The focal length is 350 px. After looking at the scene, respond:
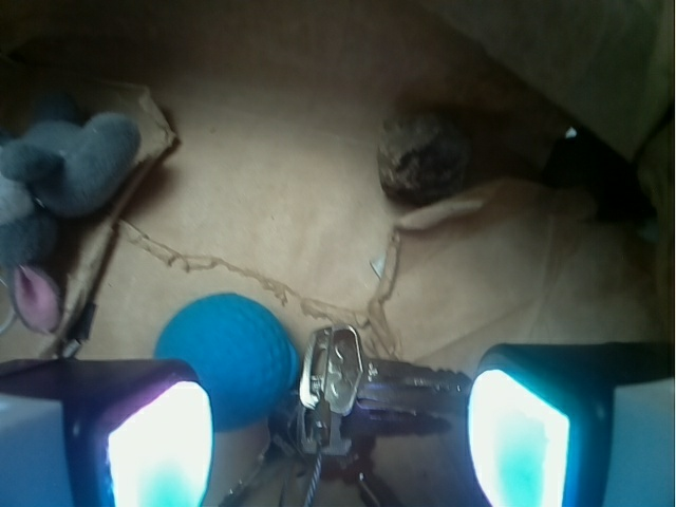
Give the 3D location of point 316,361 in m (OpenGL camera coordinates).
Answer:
(-0.002, -0.034, -0.116)

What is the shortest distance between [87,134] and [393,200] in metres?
0.104

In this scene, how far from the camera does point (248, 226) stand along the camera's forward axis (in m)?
0.130

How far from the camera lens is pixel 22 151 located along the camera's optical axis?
0.304 ft

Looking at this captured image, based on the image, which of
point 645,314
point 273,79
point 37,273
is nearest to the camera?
point 645,314

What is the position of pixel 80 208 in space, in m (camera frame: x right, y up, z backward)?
(-0.082, 0.017, -0.114)

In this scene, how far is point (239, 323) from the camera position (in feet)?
0.306

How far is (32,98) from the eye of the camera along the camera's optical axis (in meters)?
0.144

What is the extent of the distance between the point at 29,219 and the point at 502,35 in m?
0.143

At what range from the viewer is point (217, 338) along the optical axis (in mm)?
90

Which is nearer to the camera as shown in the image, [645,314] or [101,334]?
[645,314]

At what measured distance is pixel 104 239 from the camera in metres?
0.125

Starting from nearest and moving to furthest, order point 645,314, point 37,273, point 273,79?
point 645,314 < point 37,273 < point 273,79

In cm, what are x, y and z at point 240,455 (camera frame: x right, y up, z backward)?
(-2.8, -6.7, -11.6)

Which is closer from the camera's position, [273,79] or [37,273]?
[37,273]

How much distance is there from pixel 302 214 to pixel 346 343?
4.9 centimetres

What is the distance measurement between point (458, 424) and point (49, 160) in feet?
0.507

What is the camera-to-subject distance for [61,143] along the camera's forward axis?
106 millimetres

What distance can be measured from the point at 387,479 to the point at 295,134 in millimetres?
127

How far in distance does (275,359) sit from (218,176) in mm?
76

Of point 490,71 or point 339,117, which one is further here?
point 339,117

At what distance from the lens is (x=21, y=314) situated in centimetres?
10.9

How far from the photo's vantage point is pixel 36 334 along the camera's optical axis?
12.1cm
